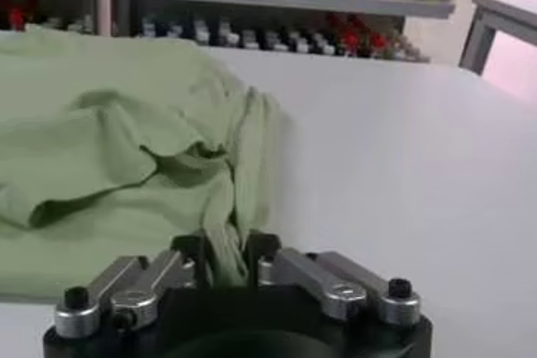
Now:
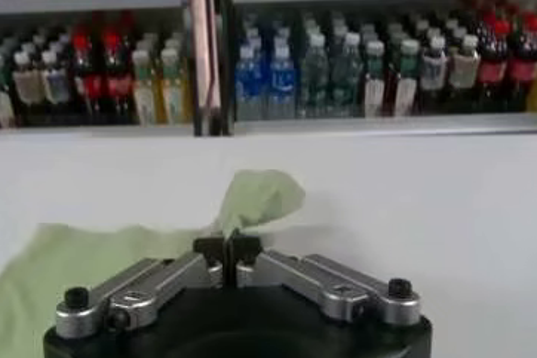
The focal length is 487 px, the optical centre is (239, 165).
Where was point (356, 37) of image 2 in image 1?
[236, 37]
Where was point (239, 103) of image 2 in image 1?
hidden
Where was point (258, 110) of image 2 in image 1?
hidden
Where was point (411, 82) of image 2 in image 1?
hidden
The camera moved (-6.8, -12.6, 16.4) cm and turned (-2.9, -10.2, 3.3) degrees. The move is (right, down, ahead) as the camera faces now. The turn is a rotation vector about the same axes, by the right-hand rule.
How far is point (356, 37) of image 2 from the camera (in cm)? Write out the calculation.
In image 1: (236, 37)
Lens distortion: small
Corrected for the turn = (236, 37) rotated by (2.9, 10.2, -3.3) degrees = (316, 6)
Parallax in x = 316 − 356 = -40 px
Pixels from centre = 316 − 239 = 77 px
Depth = (focal length × move right − pixels from centre × move ahead) ÷ parallax = (487 × (-6.8) − 77 × 16.4) ÷ (-40) = (-3311.6 − 1262.8) ÷ (-40) = -4574.4 ÷ (-40) = 114.4 cm
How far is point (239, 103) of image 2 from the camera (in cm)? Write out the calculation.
In image 1: hidden, so can't triangulate
Depth ≈ 118.1 cm
